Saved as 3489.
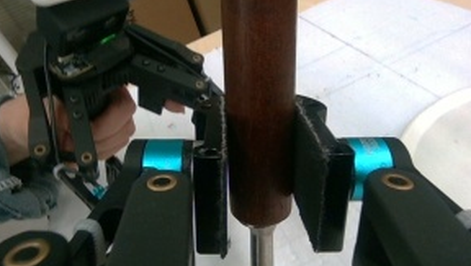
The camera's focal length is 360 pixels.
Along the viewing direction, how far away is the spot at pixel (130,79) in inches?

8.8

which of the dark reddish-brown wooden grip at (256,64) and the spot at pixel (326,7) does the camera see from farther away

spot at pixel (326,7)

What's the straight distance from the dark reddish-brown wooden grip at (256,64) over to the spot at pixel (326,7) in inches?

18.7

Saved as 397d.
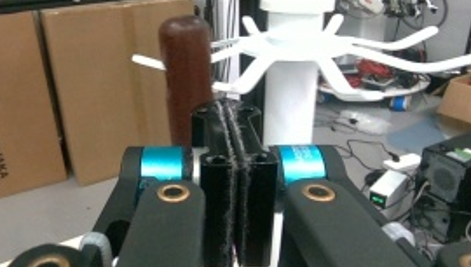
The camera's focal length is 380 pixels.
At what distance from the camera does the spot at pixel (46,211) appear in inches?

68.5

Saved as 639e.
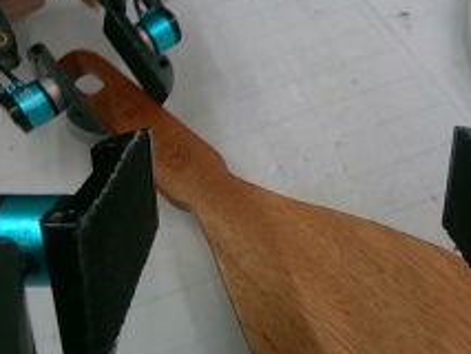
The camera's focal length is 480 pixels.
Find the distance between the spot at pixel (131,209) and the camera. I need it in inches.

3.5

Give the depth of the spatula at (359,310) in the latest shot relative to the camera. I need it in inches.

5.9

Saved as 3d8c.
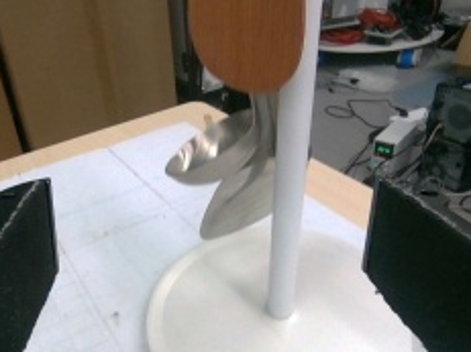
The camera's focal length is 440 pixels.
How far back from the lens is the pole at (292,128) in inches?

10.2

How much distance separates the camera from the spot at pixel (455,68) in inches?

110.8

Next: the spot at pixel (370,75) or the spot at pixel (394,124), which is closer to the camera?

spot at pixel (394,124)

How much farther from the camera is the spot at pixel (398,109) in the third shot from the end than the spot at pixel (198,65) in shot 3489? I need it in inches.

104.8

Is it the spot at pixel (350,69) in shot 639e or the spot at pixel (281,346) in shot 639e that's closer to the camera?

spot at pixel (281,346) in shot 639e

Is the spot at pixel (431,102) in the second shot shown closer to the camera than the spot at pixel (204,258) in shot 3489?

No

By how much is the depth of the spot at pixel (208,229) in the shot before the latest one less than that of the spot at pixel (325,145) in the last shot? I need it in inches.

75.7

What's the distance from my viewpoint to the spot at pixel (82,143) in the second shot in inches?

74.5

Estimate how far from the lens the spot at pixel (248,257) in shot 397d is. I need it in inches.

3.6

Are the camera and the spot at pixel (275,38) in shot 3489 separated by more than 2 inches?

Yes

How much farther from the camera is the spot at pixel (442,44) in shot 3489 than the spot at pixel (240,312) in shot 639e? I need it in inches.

8.4

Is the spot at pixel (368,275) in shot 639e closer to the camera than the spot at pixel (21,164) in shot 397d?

Yes

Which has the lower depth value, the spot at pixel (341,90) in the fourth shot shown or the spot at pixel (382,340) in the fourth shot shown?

spot at pixel (382,340) in the fourth shot shown

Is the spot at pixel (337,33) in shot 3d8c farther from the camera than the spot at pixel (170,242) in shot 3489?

Yes

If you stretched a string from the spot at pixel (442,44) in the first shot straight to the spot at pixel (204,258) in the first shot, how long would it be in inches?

12.5

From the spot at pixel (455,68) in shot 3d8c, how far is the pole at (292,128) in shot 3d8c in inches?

114.0

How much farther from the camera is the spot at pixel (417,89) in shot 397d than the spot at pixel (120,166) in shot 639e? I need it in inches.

112.0

